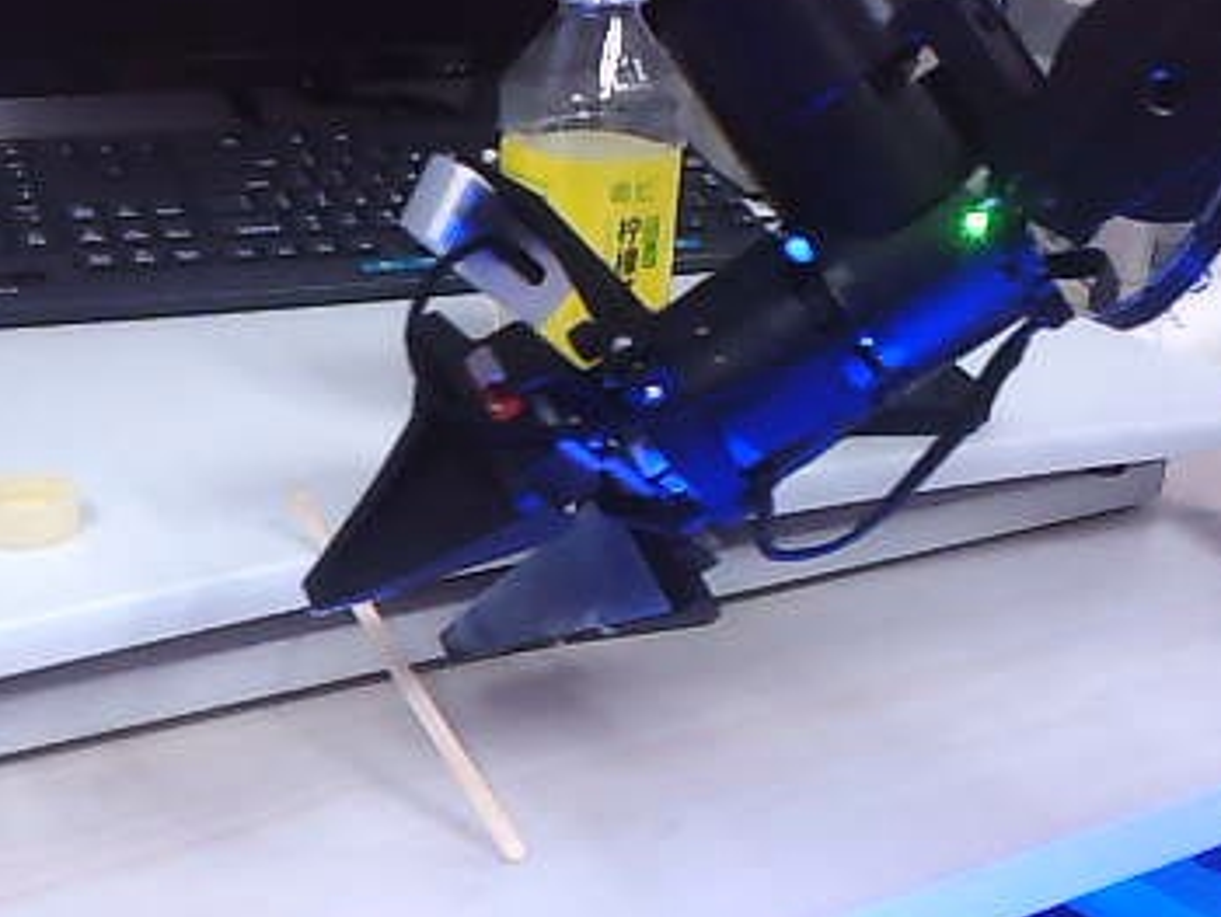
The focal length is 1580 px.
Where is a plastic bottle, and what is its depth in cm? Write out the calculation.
Position in the image: (587, 92)
Edges: (499, 110), (683, 125)
Size in pixels = sqrt((683 - 499)^2 + (125 - 110)^2) = 185 px
Real size ≈ 6.6 cm
Depth = focal length * real size / size in pixels = 1580 * 6.6 / 185 = 56.4 cm
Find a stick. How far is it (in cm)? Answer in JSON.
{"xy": [441, 733], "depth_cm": 48.6}
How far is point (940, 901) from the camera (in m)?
0.46
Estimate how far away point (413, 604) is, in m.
0.53
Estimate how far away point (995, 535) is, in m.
0.67
